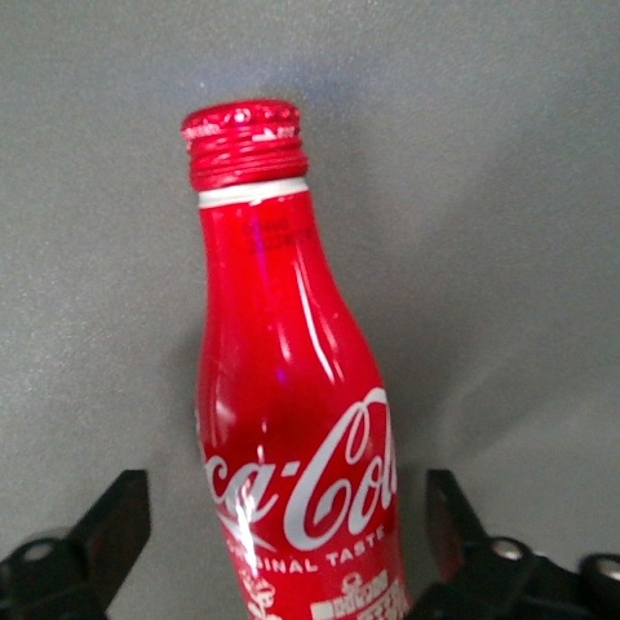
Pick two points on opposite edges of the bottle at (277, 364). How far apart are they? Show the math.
True size ≈ 4.5 cm
Opposite edges: (197, 374), (372, 354)
Size in pixels = sqrt((372 - 197)^2 + (374 - 354)^2) = 176 px
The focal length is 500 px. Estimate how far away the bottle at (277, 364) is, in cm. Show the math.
Distance = focal length * true size / size in pixels = 500 * 4.5 / 176 = 12.8 cm
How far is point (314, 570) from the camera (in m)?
0.125
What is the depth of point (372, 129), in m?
0.140
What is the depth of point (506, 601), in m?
0.078
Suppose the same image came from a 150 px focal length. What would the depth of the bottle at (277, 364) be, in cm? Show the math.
Distance = focal length * true size / size in pixels = 150 * 4.5 / 176 = 3.8 cm
